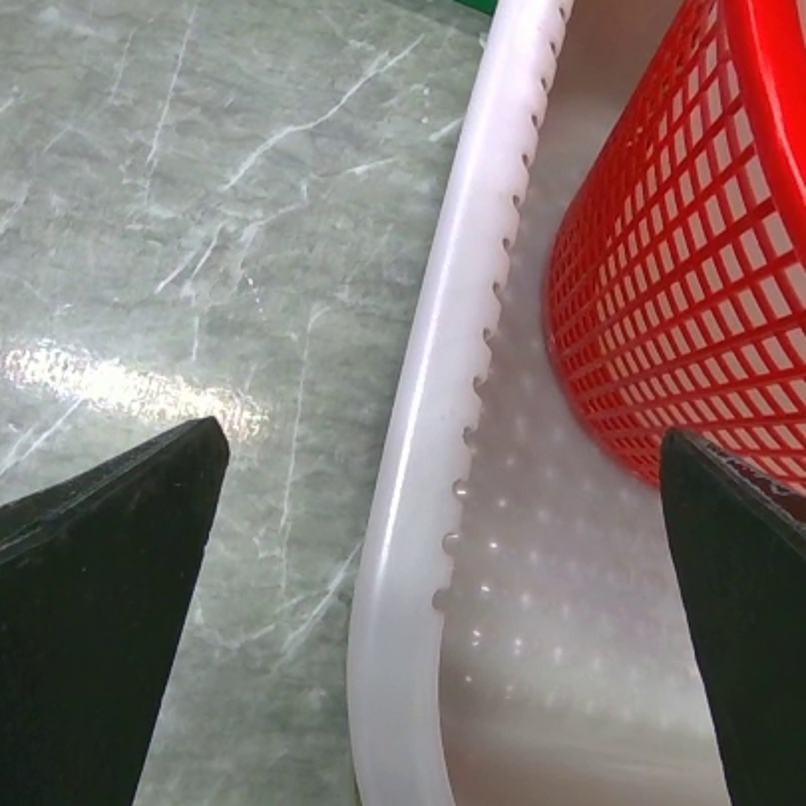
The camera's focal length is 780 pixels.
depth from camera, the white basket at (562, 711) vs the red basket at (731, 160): farther
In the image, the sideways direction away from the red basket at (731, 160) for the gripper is left.
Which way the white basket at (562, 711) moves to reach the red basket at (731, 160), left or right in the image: right.
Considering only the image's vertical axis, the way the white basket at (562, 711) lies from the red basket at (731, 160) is down.
